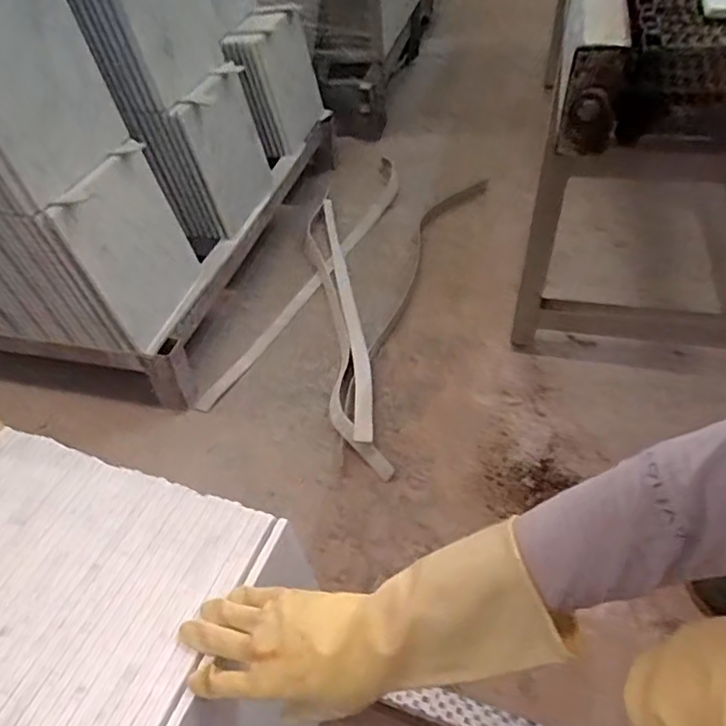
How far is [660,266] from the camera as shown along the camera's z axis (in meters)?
1.553

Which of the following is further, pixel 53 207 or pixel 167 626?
pixel 53 207

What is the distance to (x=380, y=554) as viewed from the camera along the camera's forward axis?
3.301ft

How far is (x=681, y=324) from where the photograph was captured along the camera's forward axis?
121.9cm

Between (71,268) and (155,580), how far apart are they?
0.754 m

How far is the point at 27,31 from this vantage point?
0.962m

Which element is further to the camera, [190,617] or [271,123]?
[271,123]

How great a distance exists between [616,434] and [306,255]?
0.946m

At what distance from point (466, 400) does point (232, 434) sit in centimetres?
50.0

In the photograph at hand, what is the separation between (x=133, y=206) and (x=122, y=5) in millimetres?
363

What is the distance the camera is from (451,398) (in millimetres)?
1273

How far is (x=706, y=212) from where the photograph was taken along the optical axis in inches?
58.55

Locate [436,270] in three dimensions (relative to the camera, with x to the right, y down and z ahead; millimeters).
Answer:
(199, -249, 1676)

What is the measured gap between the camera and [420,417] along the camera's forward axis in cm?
122.6

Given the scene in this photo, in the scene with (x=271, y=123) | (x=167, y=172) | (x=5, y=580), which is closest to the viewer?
(x=5, y=580)

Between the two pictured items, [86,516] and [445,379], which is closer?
[86,516]

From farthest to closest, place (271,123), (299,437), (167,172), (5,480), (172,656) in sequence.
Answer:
(271,123), (167,172), (299,437), (5,480), (172,656)

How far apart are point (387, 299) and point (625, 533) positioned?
1226mm

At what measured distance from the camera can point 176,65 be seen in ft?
4.215

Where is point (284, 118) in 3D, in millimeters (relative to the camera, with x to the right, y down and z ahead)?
(-231, -696, 1764)

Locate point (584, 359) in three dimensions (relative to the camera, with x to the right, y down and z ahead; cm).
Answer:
(49.3, -0.3, 135.7)

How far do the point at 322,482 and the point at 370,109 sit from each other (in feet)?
4.796

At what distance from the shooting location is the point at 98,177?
109.7 centimetres
